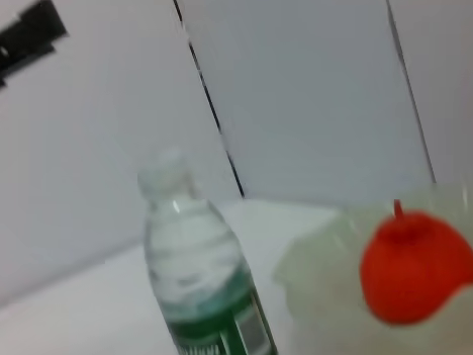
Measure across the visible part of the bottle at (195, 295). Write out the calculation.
Physical size ≈ 5.9 cm
Endpoints: (161, 309), (251, 274)
Apparent size = √((251 − 161)² + (309 − 274)²) = 97 px
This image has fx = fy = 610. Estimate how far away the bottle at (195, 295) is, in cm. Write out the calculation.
Depth = focal length × physical size ÷ apparent size = 610 × 5.9 ÷ 97 = 37.1 cm
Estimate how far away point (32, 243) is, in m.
0.818
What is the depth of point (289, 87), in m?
0.739
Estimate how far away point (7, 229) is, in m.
0.801
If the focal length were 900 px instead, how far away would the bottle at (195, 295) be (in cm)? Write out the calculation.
Depth = focal length × physical size ÷ apparent size = 900 × 5.9 ÷ 97 = 54.7 cm
